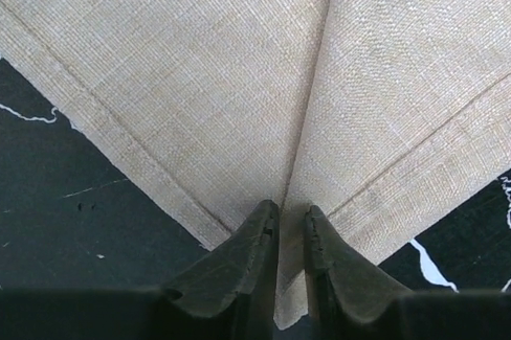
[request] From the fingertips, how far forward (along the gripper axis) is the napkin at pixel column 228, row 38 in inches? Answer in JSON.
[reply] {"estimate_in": 1.0}
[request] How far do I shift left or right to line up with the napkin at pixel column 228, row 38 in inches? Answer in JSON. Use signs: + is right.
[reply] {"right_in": -0.7}
